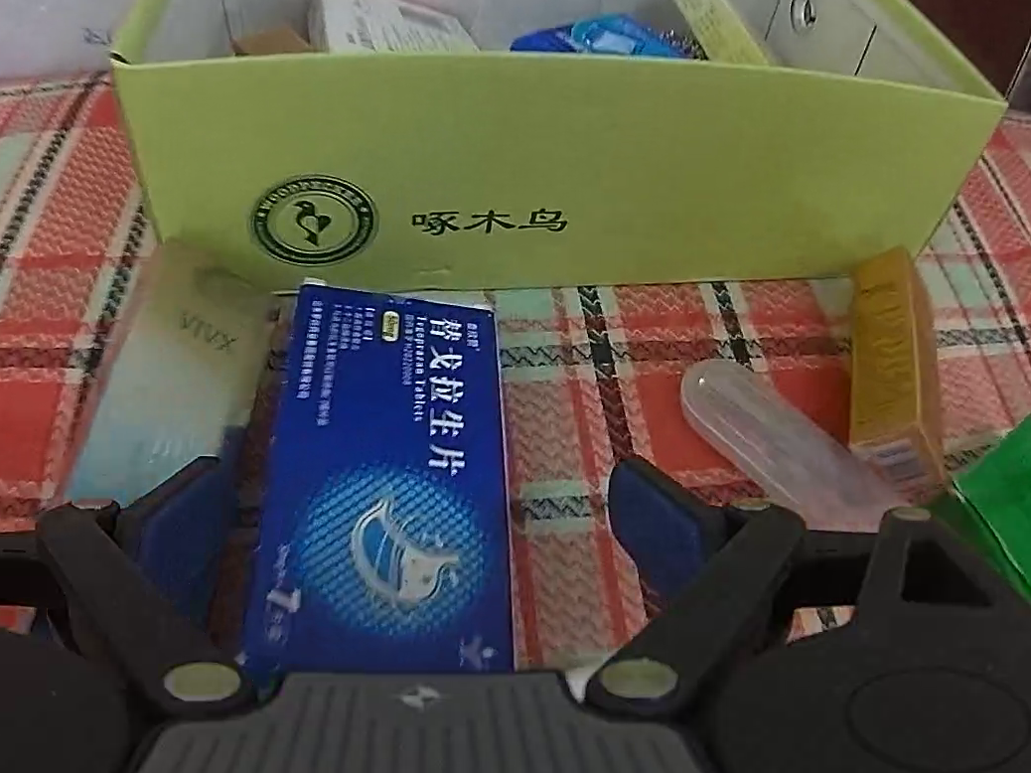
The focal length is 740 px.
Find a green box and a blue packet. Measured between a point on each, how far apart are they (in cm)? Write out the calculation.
Green box: pixel (331, 168), depth ≈ 19.2 cm
Blue packet: pixel (380, 567), depth ≈ 14.8 cm
Difference across the image ≈ 9.1 cm
Depth difference = 19.2 − 14.8 = 4.4 cm
Straight-line distance = √(difference across the image² + depth difference²) = √(9.1² + 4.4²) = 10.1 cm
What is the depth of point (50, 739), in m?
0.05
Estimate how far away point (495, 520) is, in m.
0.16
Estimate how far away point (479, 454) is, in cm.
17.4
